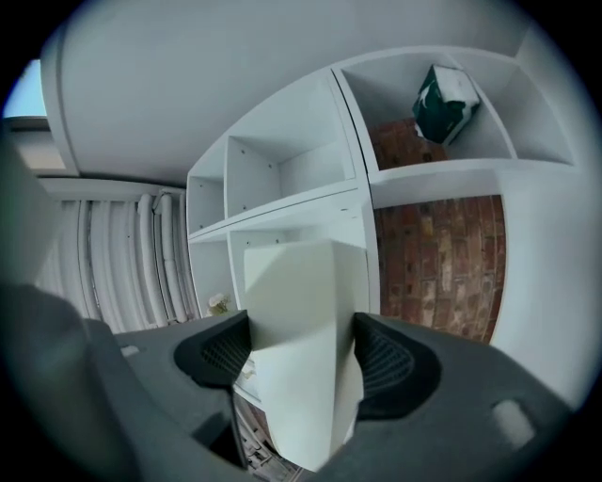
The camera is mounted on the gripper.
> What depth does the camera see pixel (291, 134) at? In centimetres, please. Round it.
About 39 cm from the camera.
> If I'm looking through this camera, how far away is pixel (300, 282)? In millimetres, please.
Looks like 69 mm.
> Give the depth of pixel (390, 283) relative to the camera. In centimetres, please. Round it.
44 cm.
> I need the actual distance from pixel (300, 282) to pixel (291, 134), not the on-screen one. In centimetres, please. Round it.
Best guess: 48 cm.
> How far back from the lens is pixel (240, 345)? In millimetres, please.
Roughly 70 mm from the viewpoint.
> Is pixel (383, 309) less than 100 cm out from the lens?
Yes
